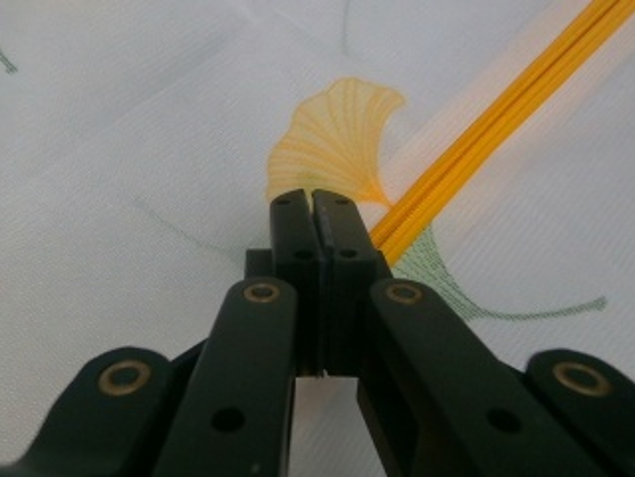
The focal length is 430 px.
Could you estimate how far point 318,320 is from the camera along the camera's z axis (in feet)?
0.266

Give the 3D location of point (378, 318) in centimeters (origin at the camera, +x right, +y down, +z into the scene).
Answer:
(1.0, 1.3, 7.1)

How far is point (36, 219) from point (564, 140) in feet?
0.482

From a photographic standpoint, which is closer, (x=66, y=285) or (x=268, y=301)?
(x=268, y=301)

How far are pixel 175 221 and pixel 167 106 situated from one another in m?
0.035

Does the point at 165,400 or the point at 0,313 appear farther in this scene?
the point at 0,313

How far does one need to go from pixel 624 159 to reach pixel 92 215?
14.7cm

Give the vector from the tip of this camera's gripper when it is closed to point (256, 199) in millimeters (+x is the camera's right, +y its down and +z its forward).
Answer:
(-16, -12, 3)

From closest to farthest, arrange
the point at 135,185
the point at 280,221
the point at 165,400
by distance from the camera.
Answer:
1. the point at 165,400
2. the point at 280,221
3. the point at 135,185

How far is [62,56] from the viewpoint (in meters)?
0.121

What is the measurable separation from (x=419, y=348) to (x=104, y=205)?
0.090 meters

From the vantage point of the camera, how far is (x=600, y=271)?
11.9 centimetres

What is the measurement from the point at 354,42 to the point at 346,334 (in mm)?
90

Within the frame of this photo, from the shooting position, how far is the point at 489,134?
126mm

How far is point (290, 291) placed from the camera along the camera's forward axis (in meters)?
0.074

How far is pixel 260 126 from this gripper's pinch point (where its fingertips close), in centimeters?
3.8

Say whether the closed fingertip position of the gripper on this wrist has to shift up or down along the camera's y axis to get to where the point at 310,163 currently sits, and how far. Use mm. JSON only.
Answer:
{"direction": "up", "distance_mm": 22}

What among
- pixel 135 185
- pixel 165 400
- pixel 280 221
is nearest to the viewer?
pixel 165 400

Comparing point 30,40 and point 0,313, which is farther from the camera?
point 30,40

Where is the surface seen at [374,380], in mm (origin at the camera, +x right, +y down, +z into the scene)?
(10, 25, 77)

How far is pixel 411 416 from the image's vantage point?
0.065 meters

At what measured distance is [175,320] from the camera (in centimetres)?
10.5

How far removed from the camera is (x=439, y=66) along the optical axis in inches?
5.10

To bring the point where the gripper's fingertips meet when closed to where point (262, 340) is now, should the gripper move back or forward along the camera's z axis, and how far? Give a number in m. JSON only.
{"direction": "back", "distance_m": 0.050}

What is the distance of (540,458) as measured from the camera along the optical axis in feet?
0.155

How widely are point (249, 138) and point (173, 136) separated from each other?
2.1cm

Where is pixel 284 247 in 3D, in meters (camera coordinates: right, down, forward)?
(-0.006, 0.002, 0.082)
